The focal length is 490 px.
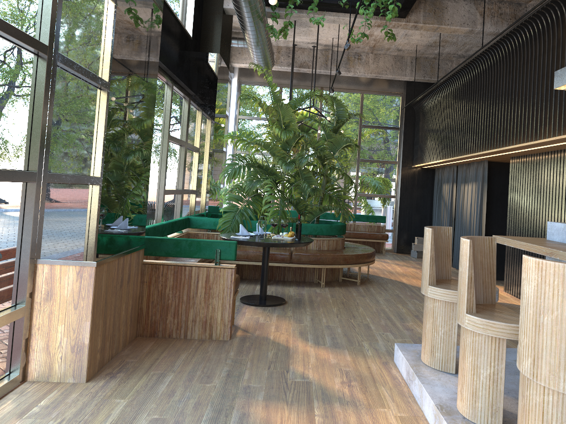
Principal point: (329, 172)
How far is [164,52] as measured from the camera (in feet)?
18.0

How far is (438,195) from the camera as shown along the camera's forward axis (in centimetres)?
1101

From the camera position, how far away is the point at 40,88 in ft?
10.3

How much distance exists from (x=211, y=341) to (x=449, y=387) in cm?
205

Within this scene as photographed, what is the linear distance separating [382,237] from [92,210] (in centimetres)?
829

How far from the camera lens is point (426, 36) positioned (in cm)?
950

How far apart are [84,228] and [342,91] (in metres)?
8.93

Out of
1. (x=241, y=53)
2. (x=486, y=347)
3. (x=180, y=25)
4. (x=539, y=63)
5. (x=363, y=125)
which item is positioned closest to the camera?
(x=486, y=347)

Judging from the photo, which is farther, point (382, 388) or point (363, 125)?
point (363, 125)

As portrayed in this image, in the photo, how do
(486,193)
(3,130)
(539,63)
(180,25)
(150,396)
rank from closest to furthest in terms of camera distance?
(3,130)
(150,396)
(539,63)
(180,25)
(486,193)

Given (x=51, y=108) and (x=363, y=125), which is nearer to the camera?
(x=51, y=108)

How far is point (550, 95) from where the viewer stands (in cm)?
537

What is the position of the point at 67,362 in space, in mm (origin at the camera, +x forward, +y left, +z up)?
(3160, 1686, -1223)

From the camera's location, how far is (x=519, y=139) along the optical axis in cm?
606

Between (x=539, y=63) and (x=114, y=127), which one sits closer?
(x=114, y=127)

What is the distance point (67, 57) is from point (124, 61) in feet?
1.20

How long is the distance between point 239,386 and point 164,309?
126cm

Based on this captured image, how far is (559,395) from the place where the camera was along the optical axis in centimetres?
186

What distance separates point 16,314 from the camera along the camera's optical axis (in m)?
3.00

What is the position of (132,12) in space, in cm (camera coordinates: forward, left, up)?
(357, 143, 117)

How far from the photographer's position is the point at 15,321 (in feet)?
10.1

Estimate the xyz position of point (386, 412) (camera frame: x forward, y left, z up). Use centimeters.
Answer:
(302, -35, -147)

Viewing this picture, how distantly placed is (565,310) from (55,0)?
3428 millimetres
